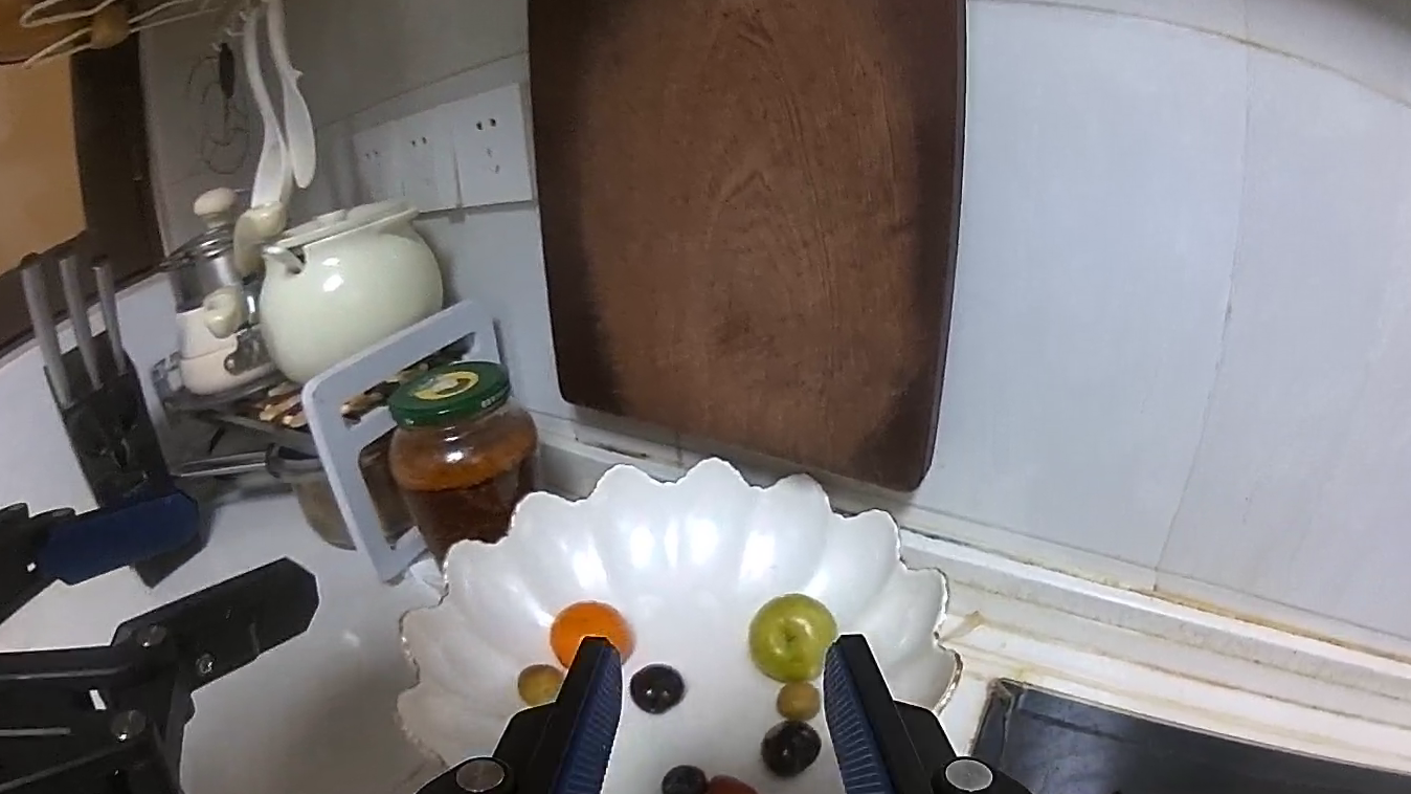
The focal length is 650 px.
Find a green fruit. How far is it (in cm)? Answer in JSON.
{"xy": [791, 637], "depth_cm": 32.4}
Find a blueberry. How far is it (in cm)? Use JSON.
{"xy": [681, 787], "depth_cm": 27.5}
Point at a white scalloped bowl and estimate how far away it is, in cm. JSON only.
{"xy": [671, 497], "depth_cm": 42.6}
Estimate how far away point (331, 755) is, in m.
0.304
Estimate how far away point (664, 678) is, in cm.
32.3
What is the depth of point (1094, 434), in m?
0.307
